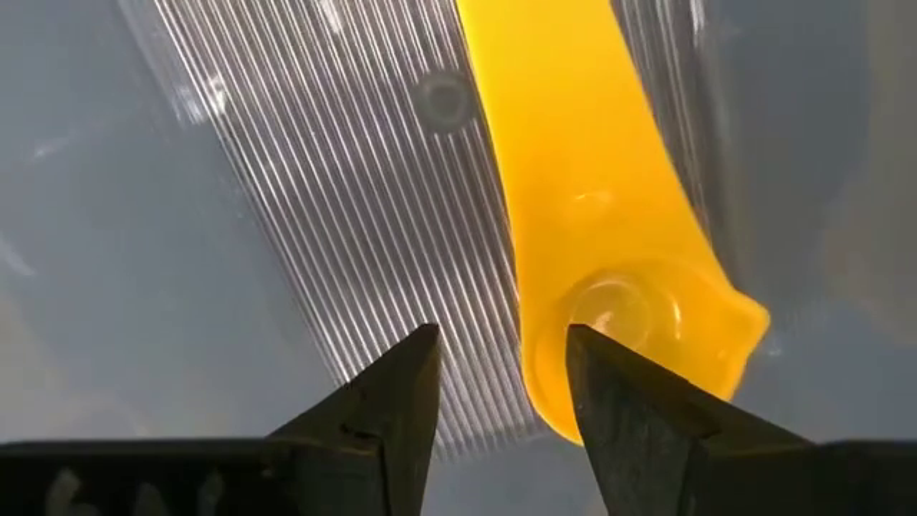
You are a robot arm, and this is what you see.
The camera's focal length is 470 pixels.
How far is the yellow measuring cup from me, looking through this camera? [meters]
Approximately 0.12 meters.
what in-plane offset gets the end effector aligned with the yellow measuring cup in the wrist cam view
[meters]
0.03 meters right, 0.01 meters up.
